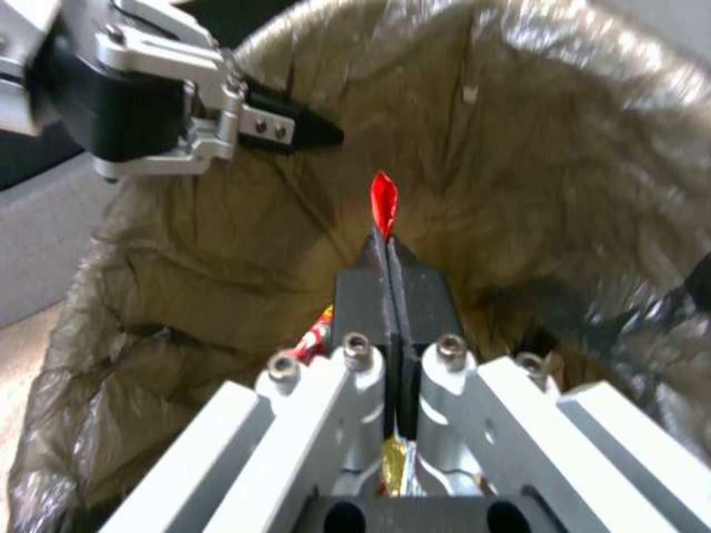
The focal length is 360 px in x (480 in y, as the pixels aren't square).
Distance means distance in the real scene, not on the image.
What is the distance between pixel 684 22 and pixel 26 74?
33.91 inches

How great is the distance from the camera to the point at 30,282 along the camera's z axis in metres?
0.674

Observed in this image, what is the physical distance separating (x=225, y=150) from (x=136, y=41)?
0.172ft

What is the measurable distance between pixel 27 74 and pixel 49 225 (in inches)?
25.62

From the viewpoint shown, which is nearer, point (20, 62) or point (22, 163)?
point (20, 62)

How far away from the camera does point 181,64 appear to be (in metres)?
0.168

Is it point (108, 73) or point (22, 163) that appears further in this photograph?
point (22, 163)

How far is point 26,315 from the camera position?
691 millimetres

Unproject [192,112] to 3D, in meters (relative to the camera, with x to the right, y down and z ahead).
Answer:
(-0.084, -0.060, 0.185)

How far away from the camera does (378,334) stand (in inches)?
3.89

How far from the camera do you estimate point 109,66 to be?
15.3 cm

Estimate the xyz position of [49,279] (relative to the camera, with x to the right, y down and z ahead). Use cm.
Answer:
(-59.1, 1.7, 68.9)

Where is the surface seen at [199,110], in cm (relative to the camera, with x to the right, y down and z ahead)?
(-8.1, -6.1, 18.6)

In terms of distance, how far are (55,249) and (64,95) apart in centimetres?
67.4

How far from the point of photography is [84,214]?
27.10 inches

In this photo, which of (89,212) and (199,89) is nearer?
(199,89)

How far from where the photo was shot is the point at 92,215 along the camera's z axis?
701 millimetres

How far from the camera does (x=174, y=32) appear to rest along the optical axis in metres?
0.189

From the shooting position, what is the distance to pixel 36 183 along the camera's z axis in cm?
62.9

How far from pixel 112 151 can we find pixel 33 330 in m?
0.733

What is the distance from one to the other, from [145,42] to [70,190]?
2.151 feet
